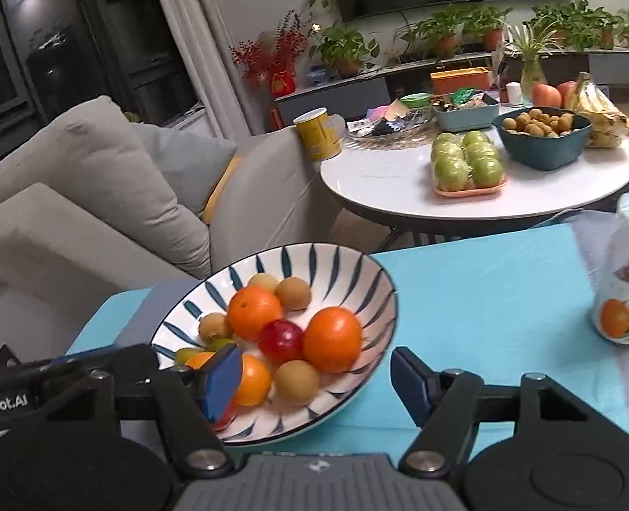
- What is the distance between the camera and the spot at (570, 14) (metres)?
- 1.594 metres
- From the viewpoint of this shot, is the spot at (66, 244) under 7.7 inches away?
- Nope
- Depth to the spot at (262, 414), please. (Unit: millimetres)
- 210 millimetres
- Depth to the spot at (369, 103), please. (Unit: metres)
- 2.121 metres
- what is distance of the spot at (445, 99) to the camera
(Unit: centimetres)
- 88.3 centimetres
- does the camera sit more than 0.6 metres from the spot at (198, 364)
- Nope
